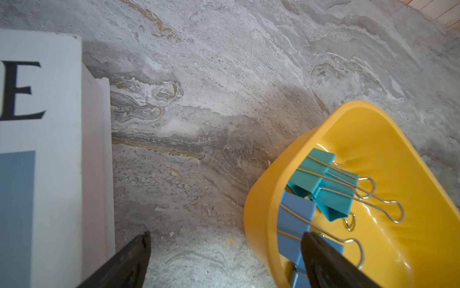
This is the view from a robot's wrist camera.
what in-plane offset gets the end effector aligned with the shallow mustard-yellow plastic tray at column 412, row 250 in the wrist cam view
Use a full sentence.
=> To aim the arm at the shallow mustard-yellow plastic tray at column 412, row 250, jog it 8.0 inches to the right and 3.4 inches down.
